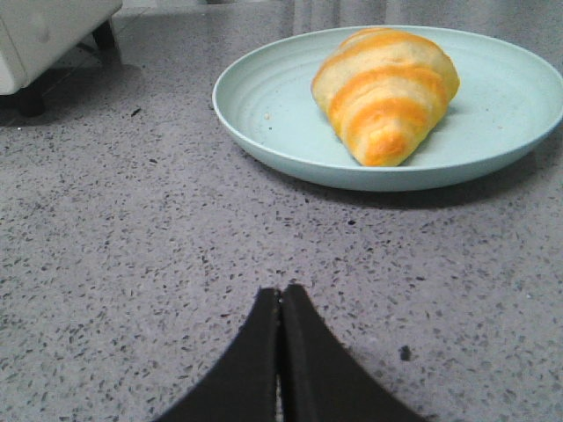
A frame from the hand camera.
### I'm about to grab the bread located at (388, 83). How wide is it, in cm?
7.3 cm

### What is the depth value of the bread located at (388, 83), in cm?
22.7 cm

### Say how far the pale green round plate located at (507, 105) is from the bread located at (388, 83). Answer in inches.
3.6 in

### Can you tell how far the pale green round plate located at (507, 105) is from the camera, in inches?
10.6 in

